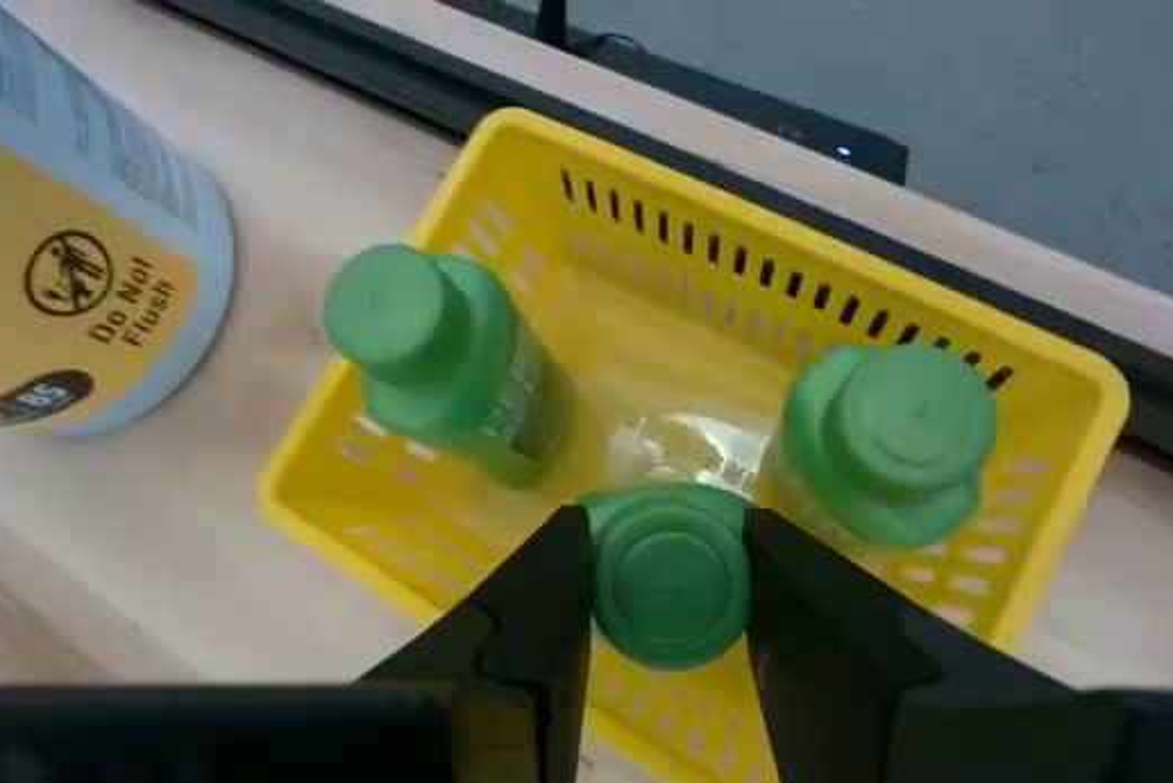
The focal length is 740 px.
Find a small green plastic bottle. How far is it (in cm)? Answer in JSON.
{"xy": [670, 613], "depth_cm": 9.3}
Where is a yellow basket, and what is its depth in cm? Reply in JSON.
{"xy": [679, 291], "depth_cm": 20.7}
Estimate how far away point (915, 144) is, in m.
1.09
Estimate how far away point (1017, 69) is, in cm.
109.3
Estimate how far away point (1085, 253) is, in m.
1.02
